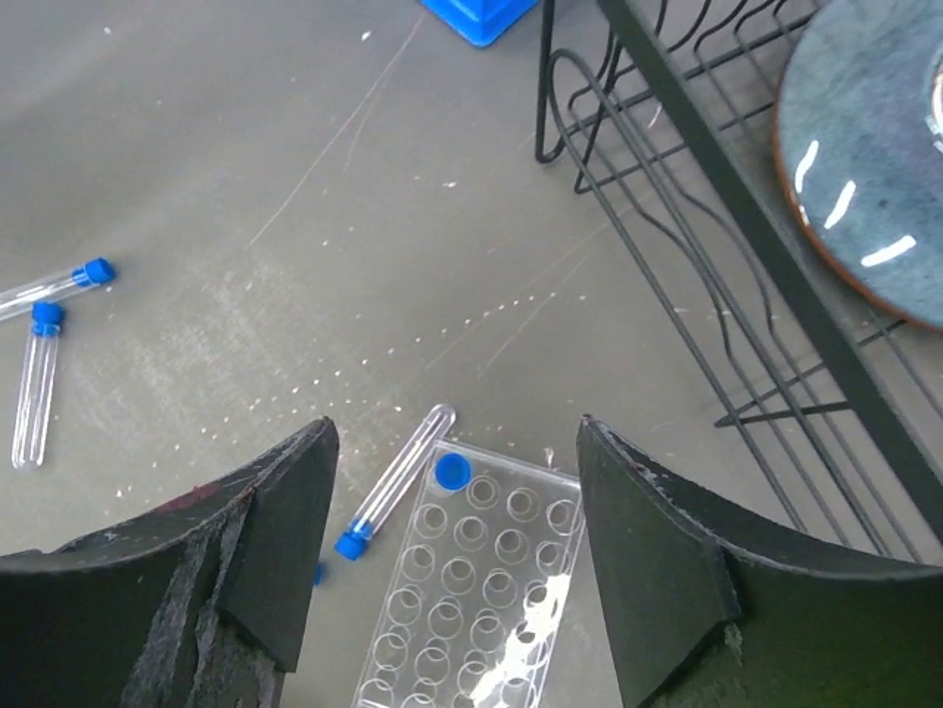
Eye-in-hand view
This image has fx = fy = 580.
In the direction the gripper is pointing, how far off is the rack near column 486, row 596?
0.9 centimeters
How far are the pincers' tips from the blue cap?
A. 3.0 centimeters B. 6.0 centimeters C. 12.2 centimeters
B
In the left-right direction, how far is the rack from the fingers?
right by 1.1 centimeters
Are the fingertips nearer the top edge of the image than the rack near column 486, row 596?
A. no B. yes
B
